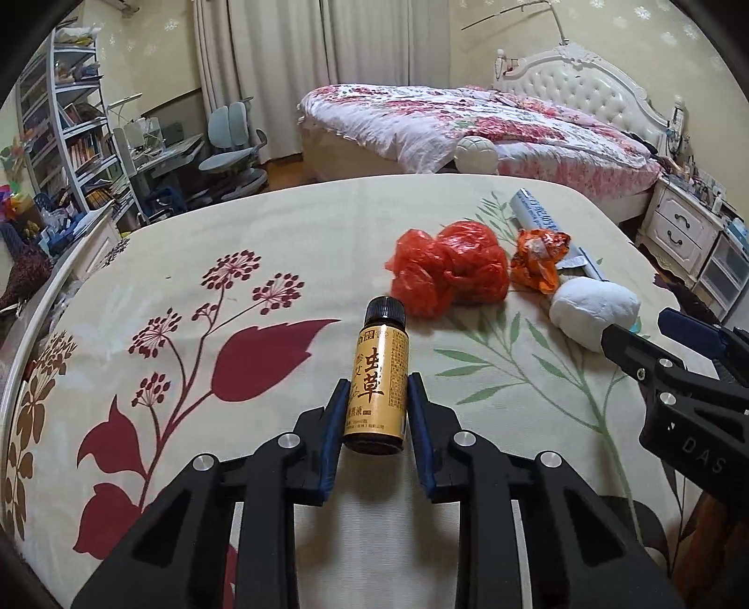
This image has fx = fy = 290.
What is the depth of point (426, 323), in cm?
17.1
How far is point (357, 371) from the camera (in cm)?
11.3
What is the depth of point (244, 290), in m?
0.206
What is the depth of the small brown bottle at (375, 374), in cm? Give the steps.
Real span ≈ 2.1 cm
Edges: (353, 372), (407, 378)
Apparent span = √((407 − 353)² + (378 − 372)²) = 54 px
Depth = focal length × real span / apparent span = 290 × 2.1 / 54 = 11.3 cm
